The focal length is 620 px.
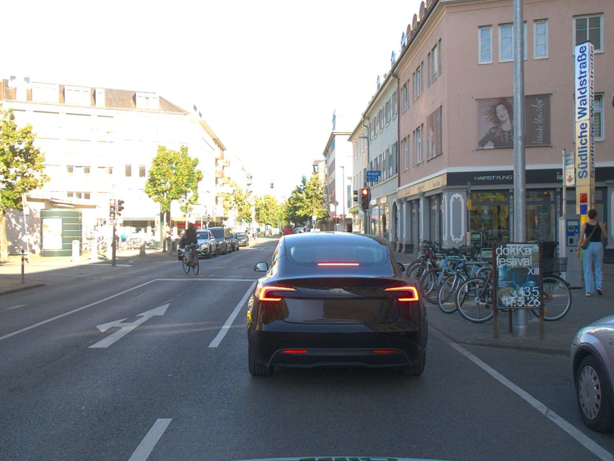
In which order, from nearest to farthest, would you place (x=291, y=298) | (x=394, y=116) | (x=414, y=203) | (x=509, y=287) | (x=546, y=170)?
(x=291, y=298), (x=509, y=287), (x=546, y=170), (x=414, y=203), (x=394, y=116)

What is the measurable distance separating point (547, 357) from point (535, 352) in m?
0.24

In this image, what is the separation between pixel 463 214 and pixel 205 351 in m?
21.0

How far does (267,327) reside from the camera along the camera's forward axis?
5.76 m

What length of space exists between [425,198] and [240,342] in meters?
25.2

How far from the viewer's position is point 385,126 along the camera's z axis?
45.6m

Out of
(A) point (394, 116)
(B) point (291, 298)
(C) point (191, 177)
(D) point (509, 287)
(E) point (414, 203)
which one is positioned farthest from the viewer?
(C) point (191, 177)

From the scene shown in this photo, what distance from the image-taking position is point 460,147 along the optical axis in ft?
89.1

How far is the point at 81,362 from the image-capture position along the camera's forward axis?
7.19m

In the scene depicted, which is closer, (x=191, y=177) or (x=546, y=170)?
(x=546, y=170)

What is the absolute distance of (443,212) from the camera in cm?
2776

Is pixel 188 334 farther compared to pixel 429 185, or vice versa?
pixel 429 185

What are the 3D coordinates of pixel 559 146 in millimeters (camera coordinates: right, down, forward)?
(10582, -3367, 25810)

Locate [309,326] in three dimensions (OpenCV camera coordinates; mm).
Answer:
(25, 835, 5670)

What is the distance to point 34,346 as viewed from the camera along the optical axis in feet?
27.6

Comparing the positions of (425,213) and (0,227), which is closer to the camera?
(425,213)

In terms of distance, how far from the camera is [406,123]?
1460 inches

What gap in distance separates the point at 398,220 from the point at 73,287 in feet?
81.4

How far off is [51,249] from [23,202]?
356 cm

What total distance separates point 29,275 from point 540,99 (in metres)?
21.3

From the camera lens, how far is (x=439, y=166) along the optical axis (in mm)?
29130

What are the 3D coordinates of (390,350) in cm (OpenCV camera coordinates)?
(77, 105, 571)

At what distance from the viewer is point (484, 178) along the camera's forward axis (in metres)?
26.7
